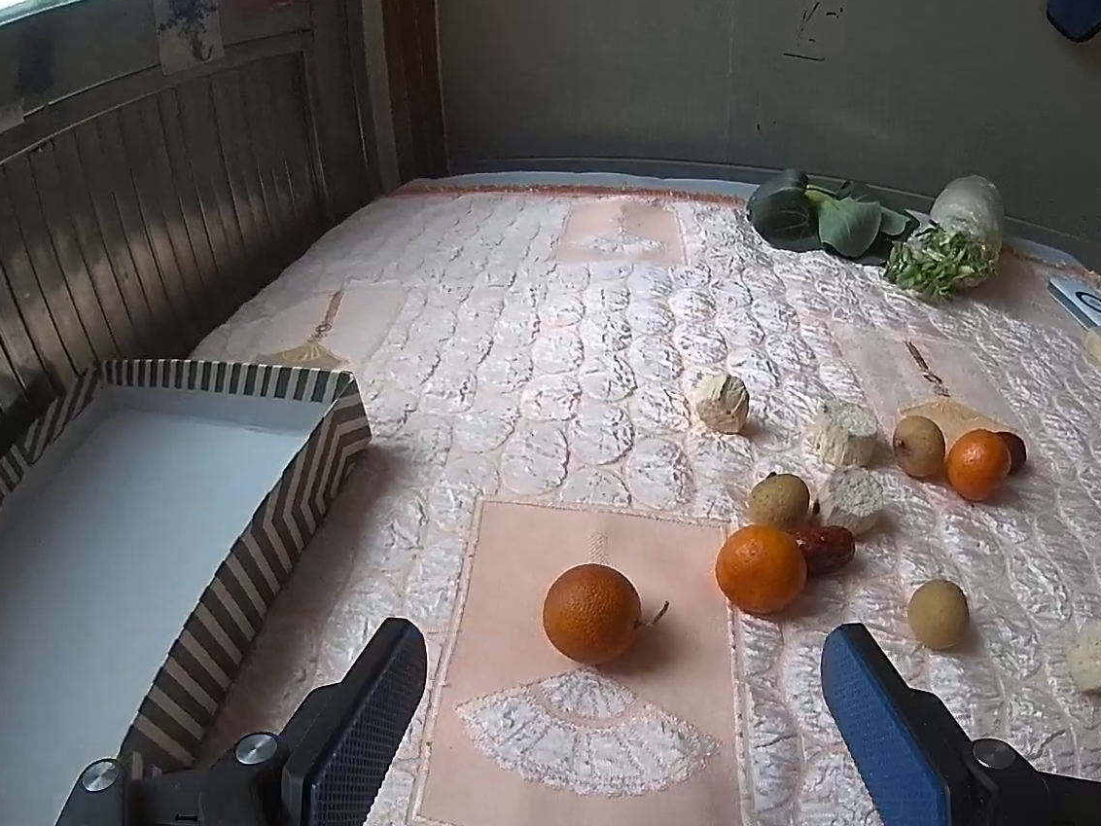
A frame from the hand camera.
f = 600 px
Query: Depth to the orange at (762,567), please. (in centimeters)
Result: Its depth is about 19.3 centimeters.
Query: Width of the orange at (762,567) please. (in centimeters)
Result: Somewhere near 3.0 centimeters.
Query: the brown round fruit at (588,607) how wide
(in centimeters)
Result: 2.9 centimeters or so.
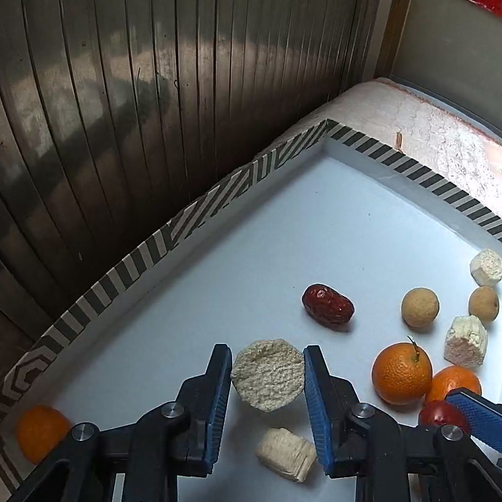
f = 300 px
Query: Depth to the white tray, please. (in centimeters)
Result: Its depth is about 21.6 centimeters.
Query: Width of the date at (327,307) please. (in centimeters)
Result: Somewhere near 1.9 centimeters.
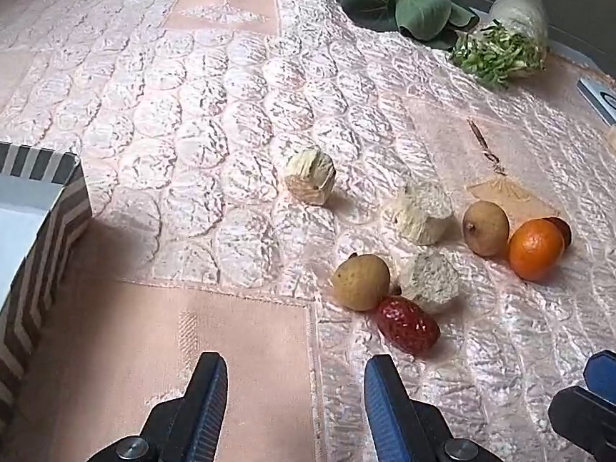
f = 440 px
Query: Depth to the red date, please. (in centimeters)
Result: Its depth is about 17.0 centimeters.
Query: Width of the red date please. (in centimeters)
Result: Somewhere near 1.9 centimeters.
